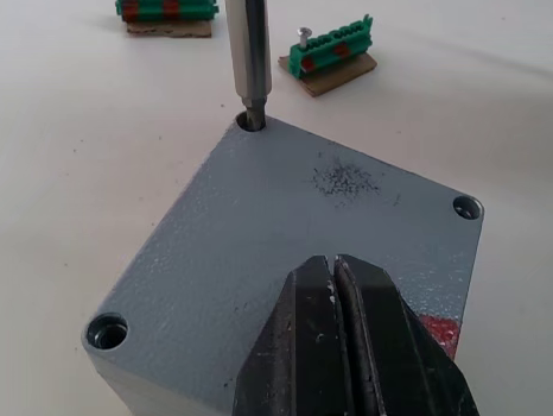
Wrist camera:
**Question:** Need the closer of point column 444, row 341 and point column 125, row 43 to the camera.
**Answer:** Point column 444, row 341 is the nearer one.

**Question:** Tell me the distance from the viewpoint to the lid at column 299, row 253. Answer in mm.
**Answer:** Looks like 106 millimeters.

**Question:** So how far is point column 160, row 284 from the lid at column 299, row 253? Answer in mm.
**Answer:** They're about 31 millimeters apart.

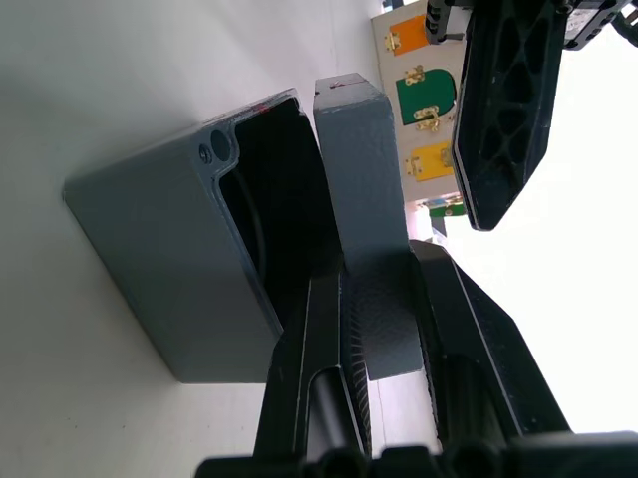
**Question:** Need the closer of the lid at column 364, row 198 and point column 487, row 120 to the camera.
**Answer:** The lid at column 364, row 198 is the nearer one.

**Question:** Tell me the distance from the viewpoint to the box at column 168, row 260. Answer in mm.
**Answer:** Looks like 99 millimeters.

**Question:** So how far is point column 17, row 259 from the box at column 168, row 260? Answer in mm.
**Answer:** They're about 32 millimeters apart.

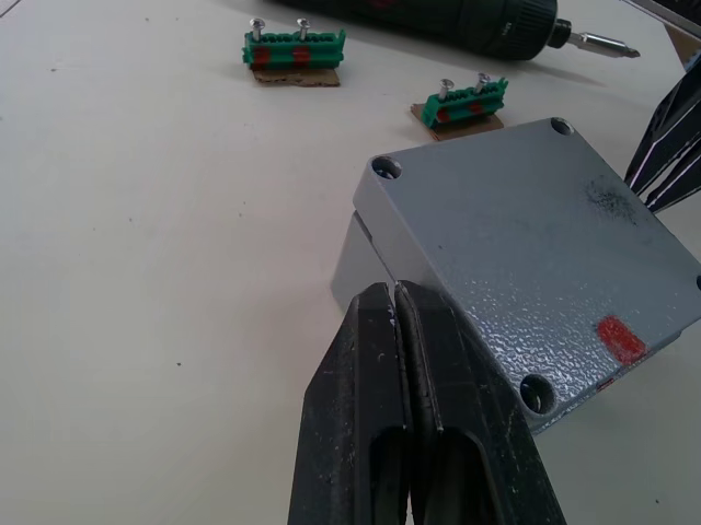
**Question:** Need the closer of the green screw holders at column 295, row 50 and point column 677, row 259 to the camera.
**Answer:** Point column 677, row 259 is the nearer one.

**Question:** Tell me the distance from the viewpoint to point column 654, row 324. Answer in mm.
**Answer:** Looks like 99 millimeters.

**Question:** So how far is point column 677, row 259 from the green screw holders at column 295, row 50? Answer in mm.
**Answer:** They're about 170 millimeters apart.

